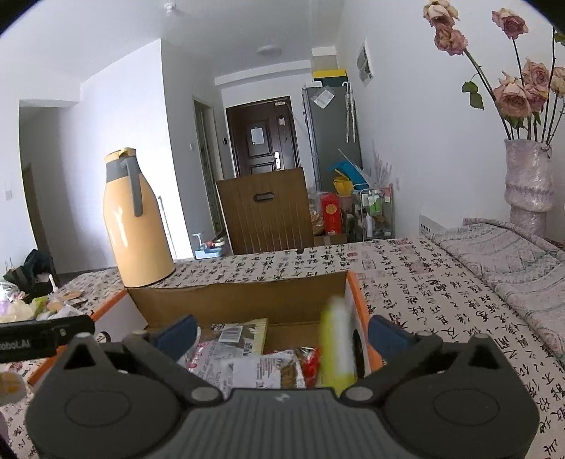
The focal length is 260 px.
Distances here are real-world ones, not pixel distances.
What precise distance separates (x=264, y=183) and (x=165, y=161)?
188.9 centimetres

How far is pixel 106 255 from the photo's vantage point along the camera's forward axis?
2.913 metres

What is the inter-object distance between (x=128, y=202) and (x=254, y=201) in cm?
68.6

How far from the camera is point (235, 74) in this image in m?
3.663

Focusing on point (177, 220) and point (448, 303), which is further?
point (177, 220)

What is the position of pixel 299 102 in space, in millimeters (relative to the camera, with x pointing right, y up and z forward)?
(280, 2664, 4055)

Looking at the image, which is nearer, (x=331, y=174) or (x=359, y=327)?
(x=359, y=327)

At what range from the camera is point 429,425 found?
1.59 inches

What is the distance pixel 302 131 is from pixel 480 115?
13.286 feet

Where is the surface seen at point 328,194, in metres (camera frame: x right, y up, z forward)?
(0.323, 0.445, 1.868)

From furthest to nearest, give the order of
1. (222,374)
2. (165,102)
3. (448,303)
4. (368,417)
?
1. (165,102)
2. (448,303)
3. (222,374)
4. (368,417)

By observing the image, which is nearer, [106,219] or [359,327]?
[359,327]

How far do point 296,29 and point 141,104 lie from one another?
2.038m

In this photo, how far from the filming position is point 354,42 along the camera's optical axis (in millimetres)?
1798

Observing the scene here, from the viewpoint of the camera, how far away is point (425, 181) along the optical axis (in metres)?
1.206

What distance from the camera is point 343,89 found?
2.458 metres

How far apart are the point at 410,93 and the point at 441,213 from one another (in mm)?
672

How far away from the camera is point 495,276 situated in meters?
0.312

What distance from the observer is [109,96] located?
2.168 metres

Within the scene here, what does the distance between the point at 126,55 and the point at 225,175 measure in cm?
238.6

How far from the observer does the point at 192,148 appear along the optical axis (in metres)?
2.955

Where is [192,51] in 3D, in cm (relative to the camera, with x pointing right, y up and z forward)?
(-118.1, 264.1, 250.2)

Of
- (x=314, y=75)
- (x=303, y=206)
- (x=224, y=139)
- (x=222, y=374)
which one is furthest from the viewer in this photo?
(x=224, y=139)
